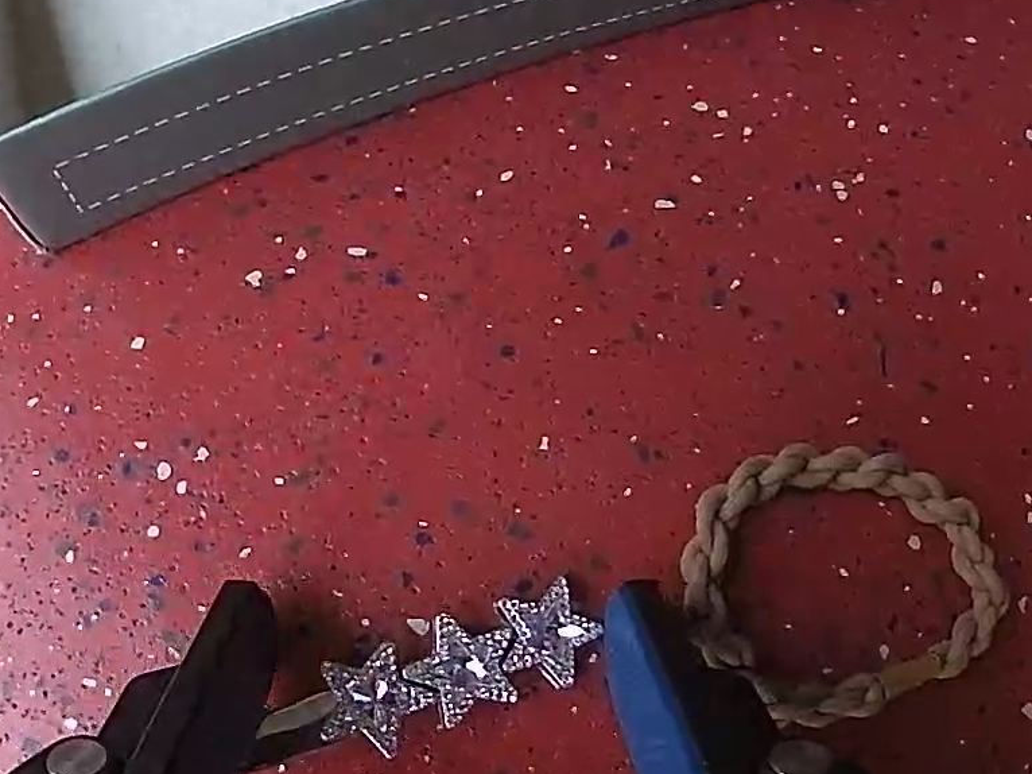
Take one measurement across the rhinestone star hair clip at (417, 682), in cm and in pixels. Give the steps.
Actual size ≈ 4.2 cm
Edge pixels: (322, 721), (584, 616)
Size in pixels = √((584 - 322)² + (721 - 616)²) = 282 px
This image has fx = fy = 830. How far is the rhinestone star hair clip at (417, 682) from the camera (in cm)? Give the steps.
Depth = focal length × actual size / size in pixels = 830 × 4.2 / 282 = 12.4 cm
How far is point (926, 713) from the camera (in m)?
0.117
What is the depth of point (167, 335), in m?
0.148
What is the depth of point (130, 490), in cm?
13.6
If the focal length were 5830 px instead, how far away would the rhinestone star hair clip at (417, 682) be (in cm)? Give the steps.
Depth = focal length × actual size / size in pixels = 5830 × 4.2 / 282 = 86.8 cm
